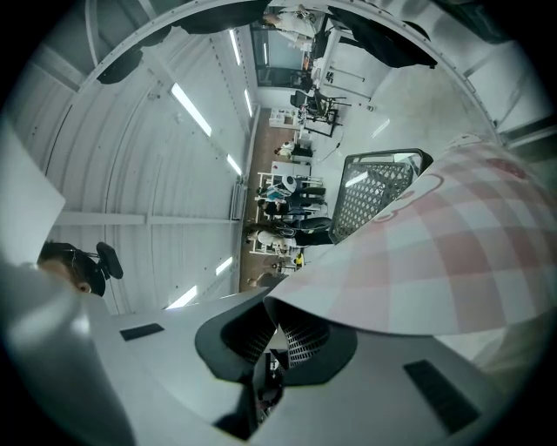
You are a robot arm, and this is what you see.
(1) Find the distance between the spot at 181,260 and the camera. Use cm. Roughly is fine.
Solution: 236 centimetres
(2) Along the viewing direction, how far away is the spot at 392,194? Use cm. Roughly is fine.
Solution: 46 centimetres
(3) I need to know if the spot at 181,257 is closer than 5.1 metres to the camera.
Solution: Yes
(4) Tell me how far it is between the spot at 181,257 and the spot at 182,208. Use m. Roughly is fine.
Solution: 1.02 metres
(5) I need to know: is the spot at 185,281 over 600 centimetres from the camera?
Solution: No
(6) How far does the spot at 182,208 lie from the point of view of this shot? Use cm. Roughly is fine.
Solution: 233 centimetres
